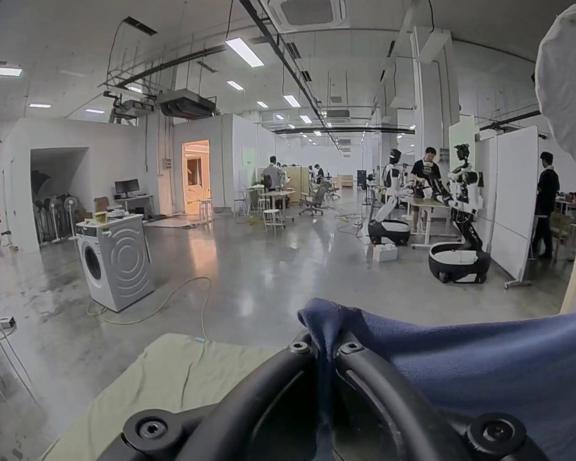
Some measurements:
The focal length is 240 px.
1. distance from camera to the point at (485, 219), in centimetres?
It's about 270.4 centimetres away.
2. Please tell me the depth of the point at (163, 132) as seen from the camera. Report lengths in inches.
Depth: 252.3 inches.
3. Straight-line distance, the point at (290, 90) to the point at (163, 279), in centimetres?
About 628.1 centimetres.
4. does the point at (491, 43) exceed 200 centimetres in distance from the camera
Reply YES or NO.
YES
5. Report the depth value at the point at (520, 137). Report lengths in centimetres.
Roughly 167.4 centimetres from the viewpoint.
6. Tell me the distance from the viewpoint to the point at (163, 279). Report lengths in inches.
111.2 inches or so.
